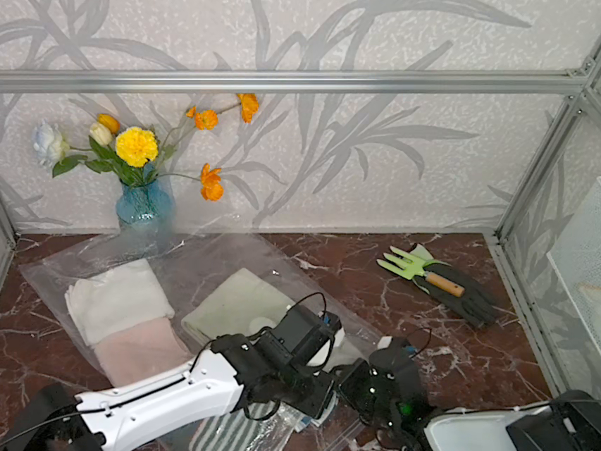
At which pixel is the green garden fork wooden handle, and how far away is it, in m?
(435, 280), 1.122 m
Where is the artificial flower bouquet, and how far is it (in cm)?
(134, 154), 92.3 cm
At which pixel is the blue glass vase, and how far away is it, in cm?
(141, 211), 112.8 cm
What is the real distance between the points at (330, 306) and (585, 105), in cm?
60.2
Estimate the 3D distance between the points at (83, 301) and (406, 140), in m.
0.755
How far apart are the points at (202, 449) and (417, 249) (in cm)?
67.3
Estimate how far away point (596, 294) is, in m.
0.844
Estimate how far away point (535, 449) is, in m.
0.483
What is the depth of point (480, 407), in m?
0.954
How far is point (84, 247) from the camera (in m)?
1.113
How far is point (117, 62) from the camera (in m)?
0.954
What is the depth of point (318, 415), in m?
0.717
